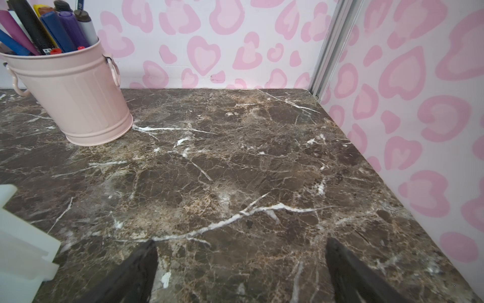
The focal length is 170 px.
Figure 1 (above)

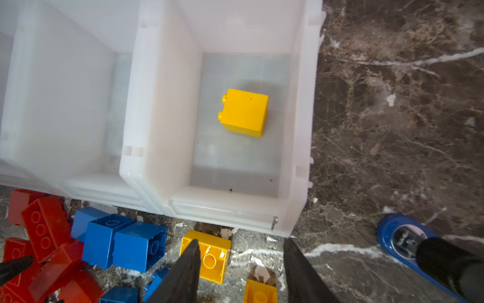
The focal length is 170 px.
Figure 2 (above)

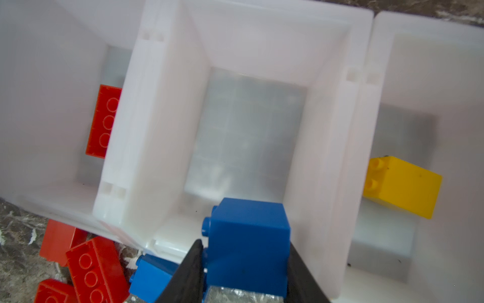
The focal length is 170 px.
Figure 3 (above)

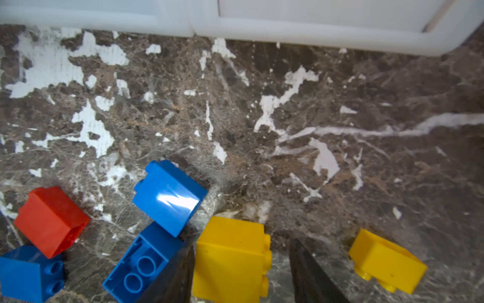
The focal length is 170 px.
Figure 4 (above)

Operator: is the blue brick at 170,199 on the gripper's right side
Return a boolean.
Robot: false
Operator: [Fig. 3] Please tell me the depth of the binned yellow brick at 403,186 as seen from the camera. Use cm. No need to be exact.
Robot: The binned yellow brick at 403,186 sits about 13 centimetres away.
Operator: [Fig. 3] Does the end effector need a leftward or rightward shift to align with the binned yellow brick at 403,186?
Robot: Easy: right.
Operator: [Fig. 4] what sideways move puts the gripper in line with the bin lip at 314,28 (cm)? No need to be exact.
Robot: Probably 3 centimetres to the right.
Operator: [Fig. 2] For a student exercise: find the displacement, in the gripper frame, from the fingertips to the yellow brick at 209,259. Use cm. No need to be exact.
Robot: Shift 3 centimetres to the left, 8 centimetres down and 4 centimetres forward.
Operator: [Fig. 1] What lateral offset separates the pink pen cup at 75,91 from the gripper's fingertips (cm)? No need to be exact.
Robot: Best guess: 19 centimetres to the left.
